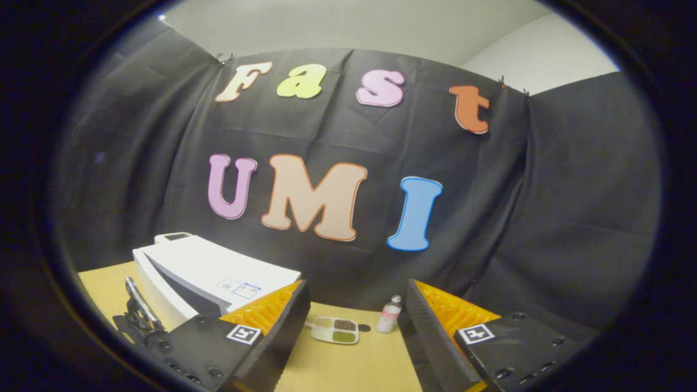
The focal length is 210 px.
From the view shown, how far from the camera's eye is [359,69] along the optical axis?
70.1 cm

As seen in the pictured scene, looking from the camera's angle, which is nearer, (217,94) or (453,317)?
(453,317)

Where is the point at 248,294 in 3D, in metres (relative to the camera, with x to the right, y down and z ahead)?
(-0.221, 0.240, 0.349)

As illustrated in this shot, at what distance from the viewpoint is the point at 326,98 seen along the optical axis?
2.299 feet

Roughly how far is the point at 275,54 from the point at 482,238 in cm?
133.1

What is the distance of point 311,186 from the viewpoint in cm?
70.2

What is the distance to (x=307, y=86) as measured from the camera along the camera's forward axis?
710 millimetres

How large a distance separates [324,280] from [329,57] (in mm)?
1066

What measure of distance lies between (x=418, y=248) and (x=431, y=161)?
357mm

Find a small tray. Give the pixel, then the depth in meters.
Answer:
(335, 331), 0.513 meters

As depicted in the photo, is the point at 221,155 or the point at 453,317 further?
the point at 221,155

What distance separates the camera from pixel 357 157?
69.2cm

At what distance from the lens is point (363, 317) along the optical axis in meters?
0.63

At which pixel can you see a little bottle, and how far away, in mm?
(389, 315), 540 mm

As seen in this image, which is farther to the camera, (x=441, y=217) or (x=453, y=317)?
(x=441, y=217)

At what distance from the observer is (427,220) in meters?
0.67

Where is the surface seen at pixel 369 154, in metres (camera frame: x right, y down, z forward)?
(0.074, -0.166, 0.688)

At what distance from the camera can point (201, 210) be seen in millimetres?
705

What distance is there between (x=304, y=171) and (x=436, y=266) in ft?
2.04
